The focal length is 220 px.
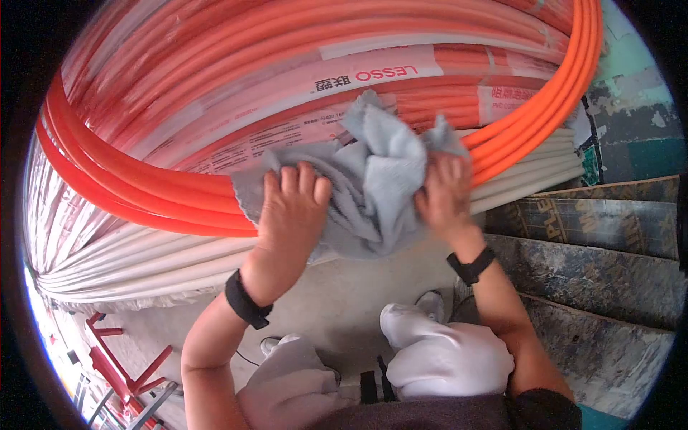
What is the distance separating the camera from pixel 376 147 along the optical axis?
0.279 m

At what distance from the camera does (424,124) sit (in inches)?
12.62

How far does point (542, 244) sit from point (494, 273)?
0.560 ft

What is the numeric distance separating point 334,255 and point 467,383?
0.834ft

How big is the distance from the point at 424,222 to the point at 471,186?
0.317 ft

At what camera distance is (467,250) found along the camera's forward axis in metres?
0.305

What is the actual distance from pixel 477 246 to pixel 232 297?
331mm

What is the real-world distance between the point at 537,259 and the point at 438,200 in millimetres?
282

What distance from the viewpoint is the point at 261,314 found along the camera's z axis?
20.4cm

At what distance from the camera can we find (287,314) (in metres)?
0.506

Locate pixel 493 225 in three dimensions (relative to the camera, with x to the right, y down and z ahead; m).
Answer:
(0.353, 0.007, 0.505)

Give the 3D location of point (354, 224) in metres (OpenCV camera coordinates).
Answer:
(-0.005, 0.003, 0.282)

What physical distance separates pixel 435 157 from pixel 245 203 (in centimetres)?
25.3

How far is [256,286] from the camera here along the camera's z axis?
7.79 inches

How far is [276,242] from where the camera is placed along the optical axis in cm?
21.4

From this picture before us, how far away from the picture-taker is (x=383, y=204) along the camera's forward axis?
270 millimetres

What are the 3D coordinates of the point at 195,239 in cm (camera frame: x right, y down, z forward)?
(-27.9, 3.0, 30.1)

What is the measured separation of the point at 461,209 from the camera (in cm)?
29.6
